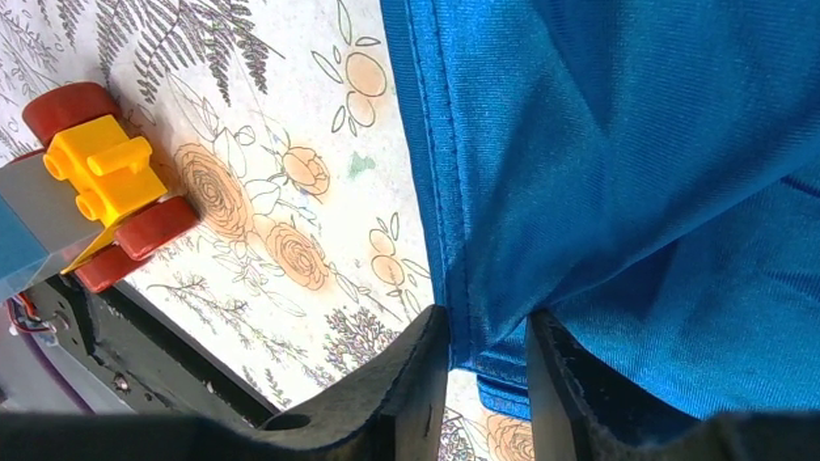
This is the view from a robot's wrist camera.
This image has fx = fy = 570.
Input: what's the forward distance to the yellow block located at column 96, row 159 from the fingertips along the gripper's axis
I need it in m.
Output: 0.054 metres more.
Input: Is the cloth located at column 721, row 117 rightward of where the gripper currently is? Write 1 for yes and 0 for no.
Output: 1
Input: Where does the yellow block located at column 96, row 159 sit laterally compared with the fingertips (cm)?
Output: I'd say 12.4 centimetres to the left.
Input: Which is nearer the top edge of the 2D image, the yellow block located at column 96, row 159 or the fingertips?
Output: The yellow block located at column 96, row 159 is nearer the top of the 2D image than the fingertips.
